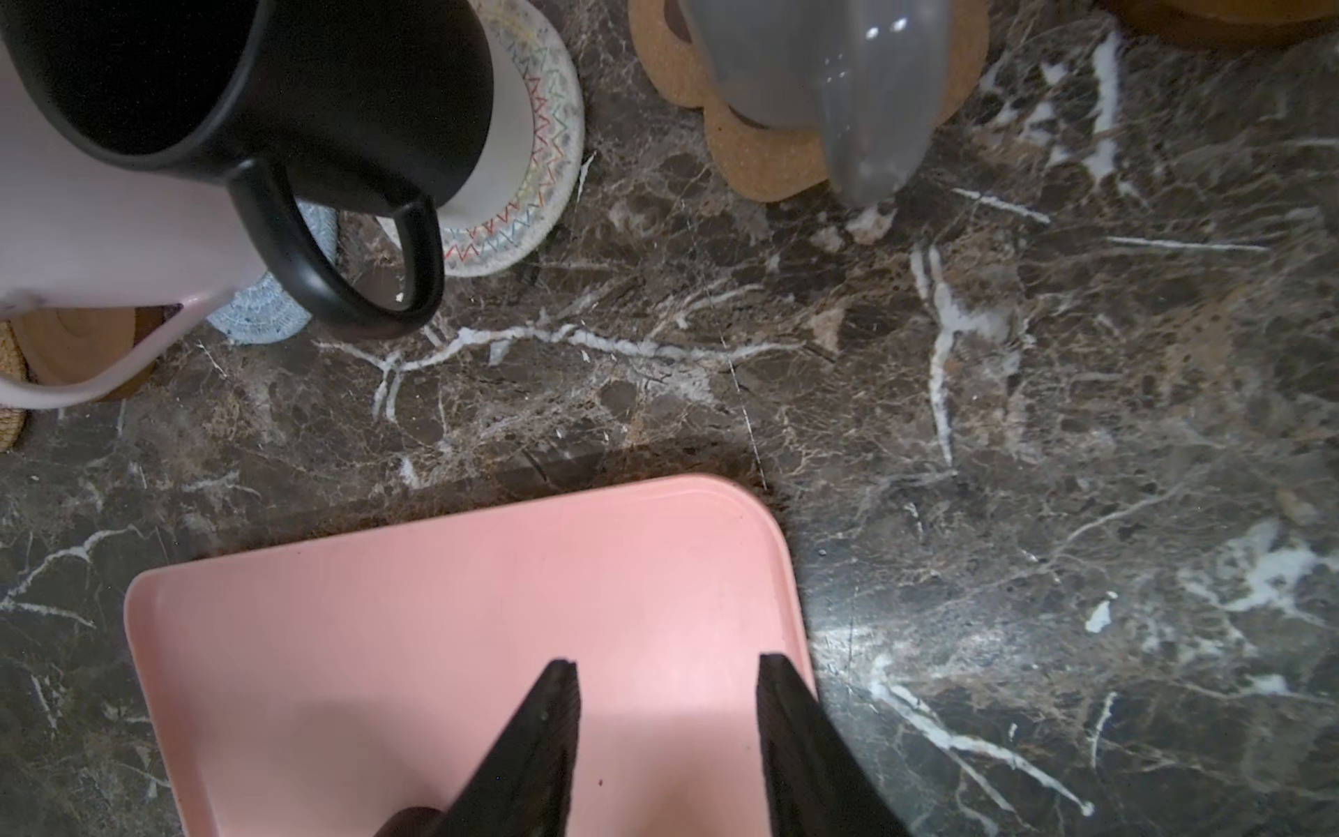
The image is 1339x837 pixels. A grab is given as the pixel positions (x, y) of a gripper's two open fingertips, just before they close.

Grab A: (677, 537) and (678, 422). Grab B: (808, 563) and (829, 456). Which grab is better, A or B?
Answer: A

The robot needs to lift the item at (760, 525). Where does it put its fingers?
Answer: [[619, 543], [627, 433]]

